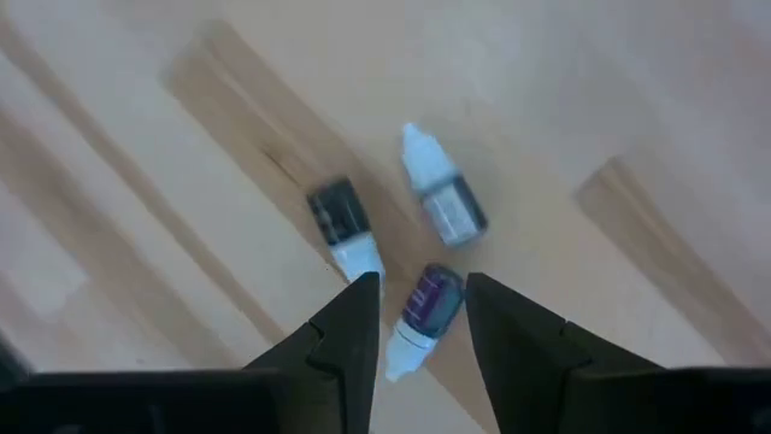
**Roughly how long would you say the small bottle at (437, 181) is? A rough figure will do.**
Approximately 5 centimetres.

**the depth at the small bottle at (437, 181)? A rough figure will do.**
About 14 centimetres.

